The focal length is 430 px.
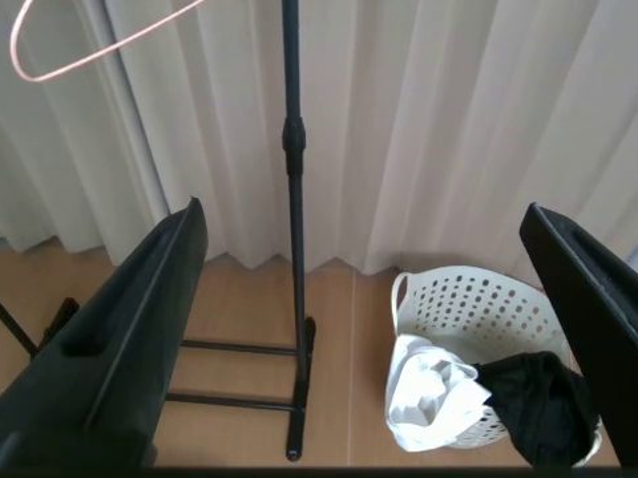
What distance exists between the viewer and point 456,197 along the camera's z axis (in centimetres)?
116.3

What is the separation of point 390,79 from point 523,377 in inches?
27.51

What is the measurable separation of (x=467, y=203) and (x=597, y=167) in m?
0.329

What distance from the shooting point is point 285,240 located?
140.6 cm

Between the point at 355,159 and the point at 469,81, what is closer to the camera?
the point at 469,81

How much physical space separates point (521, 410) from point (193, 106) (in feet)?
3.300

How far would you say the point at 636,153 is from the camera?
3.363 ft

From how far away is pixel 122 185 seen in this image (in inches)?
49.86

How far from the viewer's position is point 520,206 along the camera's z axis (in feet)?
3.904

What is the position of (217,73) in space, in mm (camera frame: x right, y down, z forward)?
(-222, -364, 963)

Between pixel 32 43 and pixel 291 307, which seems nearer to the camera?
pixel 32 43

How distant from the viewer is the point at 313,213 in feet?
4.134

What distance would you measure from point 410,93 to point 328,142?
0.247 m

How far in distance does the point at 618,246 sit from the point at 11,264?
6.350 feet

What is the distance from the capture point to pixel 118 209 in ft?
4.305

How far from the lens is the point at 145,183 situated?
1.174 meters

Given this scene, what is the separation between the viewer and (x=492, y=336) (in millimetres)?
1213

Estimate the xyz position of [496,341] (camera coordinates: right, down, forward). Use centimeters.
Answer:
(50.4, 29.2, 120.6)

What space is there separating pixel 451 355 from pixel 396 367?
120mm

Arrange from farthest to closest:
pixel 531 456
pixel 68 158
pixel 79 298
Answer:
pixel 79 298 > pixel 68 158 > pixel 531 456

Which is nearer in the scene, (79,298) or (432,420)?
(432,420)

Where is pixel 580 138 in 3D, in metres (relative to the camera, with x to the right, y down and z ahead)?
(0.627, -0.241, 1.012)

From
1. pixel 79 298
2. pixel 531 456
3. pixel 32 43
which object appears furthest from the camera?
pixel 79 298
